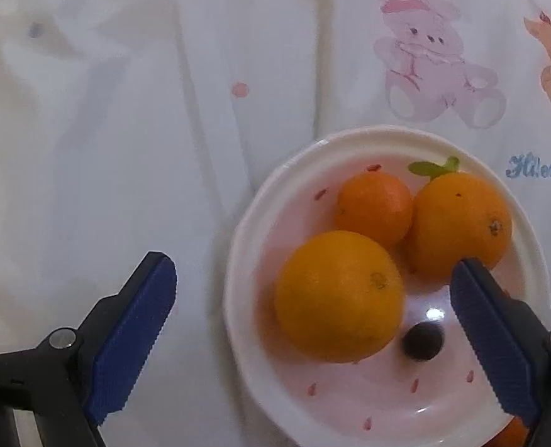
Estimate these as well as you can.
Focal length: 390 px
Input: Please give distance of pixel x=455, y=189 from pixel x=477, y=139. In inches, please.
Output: approx. 3.3 inches
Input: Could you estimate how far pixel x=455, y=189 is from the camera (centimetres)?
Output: approx. 18.9 centimetres
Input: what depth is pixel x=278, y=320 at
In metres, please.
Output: approx. 0.189 metres
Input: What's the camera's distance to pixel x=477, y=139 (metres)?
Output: approx. 0.243 metres
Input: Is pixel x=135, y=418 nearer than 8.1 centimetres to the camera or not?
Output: no
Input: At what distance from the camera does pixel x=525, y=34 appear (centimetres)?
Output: approx. 27.8 centimetres
